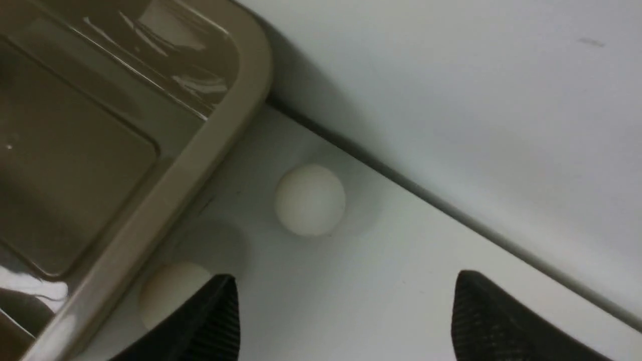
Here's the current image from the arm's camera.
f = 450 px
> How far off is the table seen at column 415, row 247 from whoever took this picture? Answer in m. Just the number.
0.268
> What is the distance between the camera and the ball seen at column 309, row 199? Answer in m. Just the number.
0.237
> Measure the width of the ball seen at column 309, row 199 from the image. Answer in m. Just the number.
0.038
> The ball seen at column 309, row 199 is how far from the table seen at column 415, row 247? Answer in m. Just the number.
0.074
